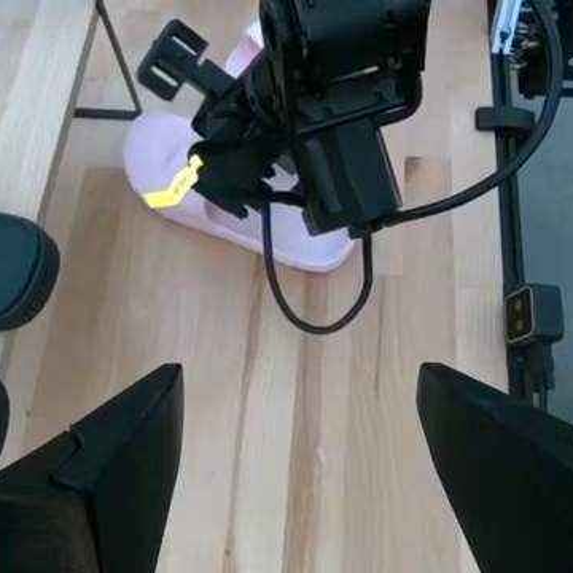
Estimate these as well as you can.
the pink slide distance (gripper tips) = 428 mm
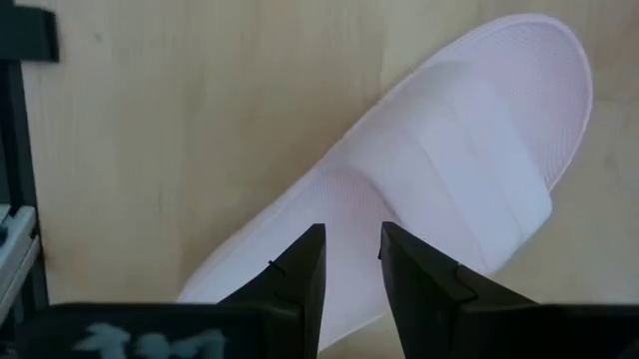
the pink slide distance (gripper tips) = 75 mm
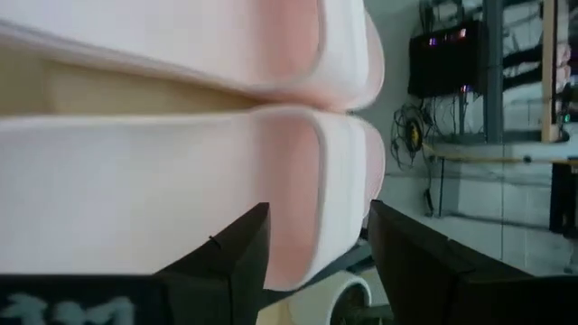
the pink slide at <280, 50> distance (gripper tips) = 84 mm
